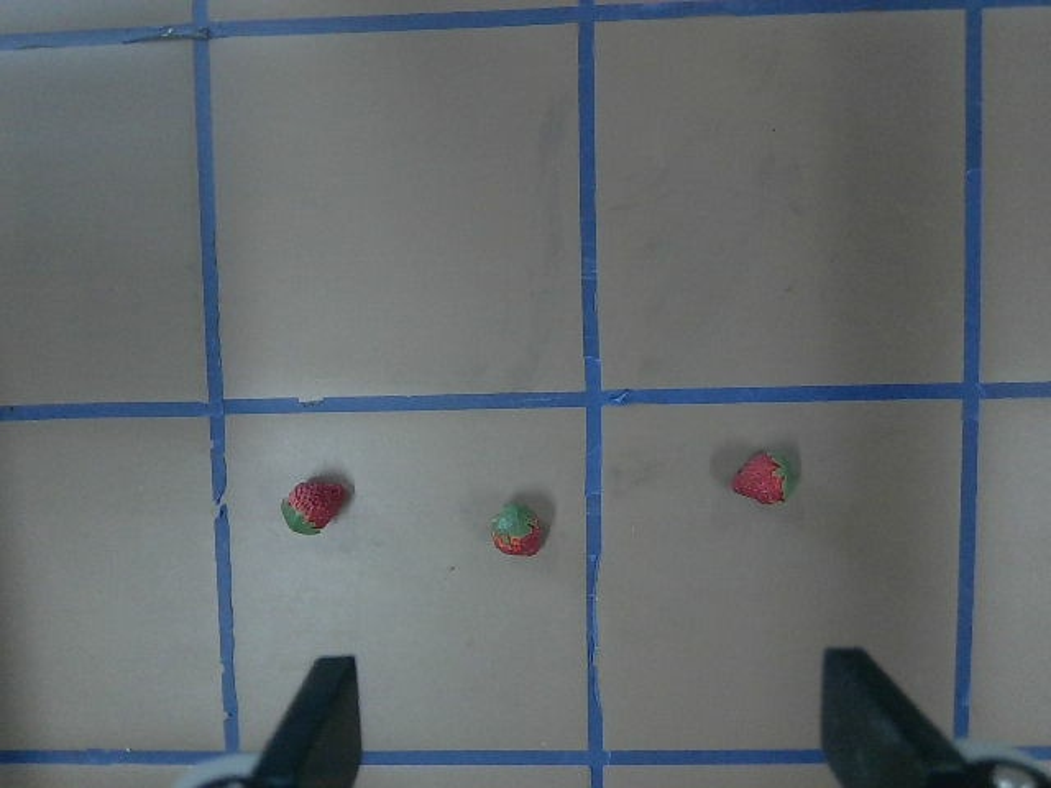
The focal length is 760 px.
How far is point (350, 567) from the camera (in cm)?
49.8
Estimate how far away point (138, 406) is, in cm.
49.3
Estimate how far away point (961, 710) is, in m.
0.492
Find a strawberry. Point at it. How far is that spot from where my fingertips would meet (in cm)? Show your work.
Where the fingertips would meet: pixel (585, 671), depth ≈ 16.0 cm
Strawberry: pixel (764, 480), depth ≈ 45.6 cm
Forward = object depth - fingertip depth = 45.6 - 16.0 = 29.6 cm
Right of the fingertips ≈ 13.0 cm
Down from the fingertips ≈ -0.8 cm
Distance = sqrt(forward^2 + right^2 + down^2) = sqrt(29.6^2 + 13.0^2 + (-0.8)^2) = 32.3 cm
